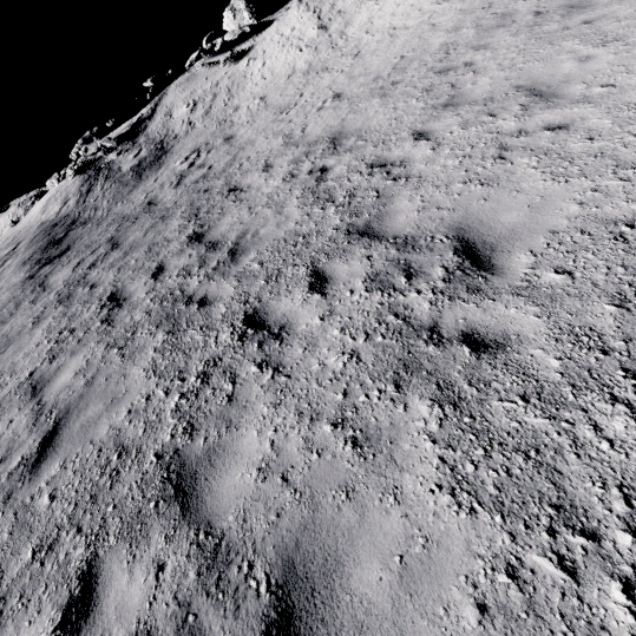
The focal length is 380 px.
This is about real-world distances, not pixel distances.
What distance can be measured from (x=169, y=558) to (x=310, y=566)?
127 centimetres

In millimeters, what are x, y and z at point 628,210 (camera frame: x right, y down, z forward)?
(3146, -1090, 4042)

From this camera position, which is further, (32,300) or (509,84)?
(32,300)

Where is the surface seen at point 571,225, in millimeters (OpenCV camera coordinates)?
(2683, -975, 4185)

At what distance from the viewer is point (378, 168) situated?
7.15m

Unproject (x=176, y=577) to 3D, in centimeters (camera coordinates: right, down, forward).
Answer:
(-113, 206, 291)

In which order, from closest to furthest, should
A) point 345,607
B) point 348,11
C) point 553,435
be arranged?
point 345,607, point 553,435, point 348,11

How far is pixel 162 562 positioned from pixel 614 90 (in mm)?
8163

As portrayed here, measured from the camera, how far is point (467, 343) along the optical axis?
359cm

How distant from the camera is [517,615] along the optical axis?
2.14 m

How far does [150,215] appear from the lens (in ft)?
36.5

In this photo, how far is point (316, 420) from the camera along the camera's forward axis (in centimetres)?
355

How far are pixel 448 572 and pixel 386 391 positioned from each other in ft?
4.86

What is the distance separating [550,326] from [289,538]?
281cm

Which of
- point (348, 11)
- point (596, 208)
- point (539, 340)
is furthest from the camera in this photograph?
point (348, 11)

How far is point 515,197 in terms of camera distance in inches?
193

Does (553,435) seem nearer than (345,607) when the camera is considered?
No

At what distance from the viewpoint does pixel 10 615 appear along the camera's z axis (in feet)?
10.3

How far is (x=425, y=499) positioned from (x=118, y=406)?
394 centimetres

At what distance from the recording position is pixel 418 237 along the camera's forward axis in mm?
5098

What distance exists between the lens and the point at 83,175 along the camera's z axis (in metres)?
18.5

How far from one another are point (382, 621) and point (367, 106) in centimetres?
1056
